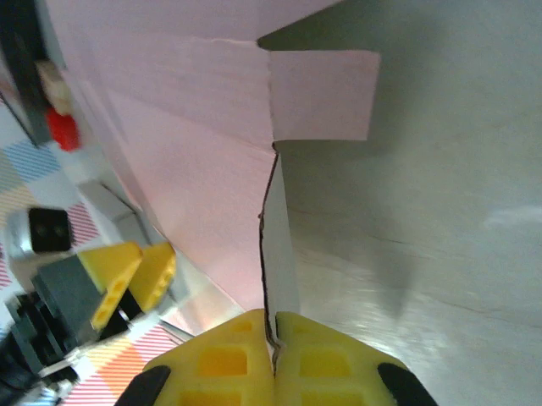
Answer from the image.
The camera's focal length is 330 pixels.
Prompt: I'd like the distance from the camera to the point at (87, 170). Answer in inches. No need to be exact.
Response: 21 inches.

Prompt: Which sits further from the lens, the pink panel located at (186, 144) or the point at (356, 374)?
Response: The pink panel located at (186, 144).

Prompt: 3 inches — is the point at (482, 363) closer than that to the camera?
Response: No.

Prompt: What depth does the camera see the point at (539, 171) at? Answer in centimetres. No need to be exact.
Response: 9 centimetres.

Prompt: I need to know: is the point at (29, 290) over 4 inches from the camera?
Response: Yes.

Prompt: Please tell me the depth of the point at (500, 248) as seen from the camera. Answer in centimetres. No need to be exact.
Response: 10 centimetres.

